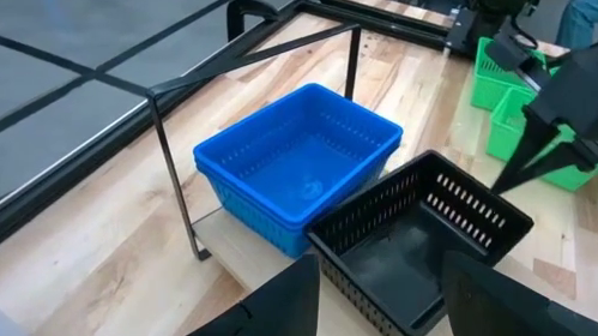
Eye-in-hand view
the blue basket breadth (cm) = 16
